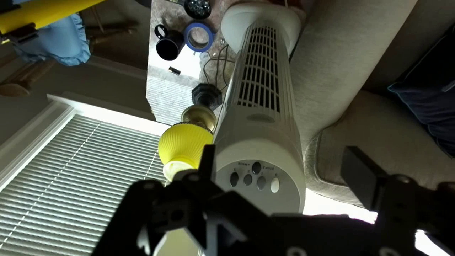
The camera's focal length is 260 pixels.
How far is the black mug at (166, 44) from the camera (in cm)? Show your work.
Physical size: about 10.4 cm
Endpoints: (161, 57), (172, 30)
Apparent size = sqrt((172 - 161)^2 + (57 - 30)^2) = 29 px
Depth = focal length * physical size / apparent size = 260 * 10.4 / 29 = 93.2 cm
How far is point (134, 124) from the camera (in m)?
1.320
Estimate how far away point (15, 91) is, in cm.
103.9
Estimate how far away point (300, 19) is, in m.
0.888
